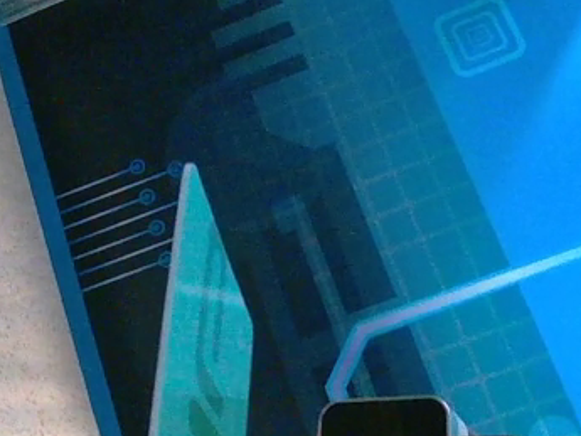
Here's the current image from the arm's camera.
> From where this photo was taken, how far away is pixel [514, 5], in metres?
0.72 metres.
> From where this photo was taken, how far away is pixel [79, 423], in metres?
0.53 metres.
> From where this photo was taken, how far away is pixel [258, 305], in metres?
0.66 metres.
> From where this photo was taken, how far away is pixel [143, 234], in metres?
0.69 metres.
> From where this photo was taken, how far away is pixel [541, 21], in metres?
0.71 metres.
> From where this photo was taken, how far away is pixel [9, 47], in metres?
0.76 metres.
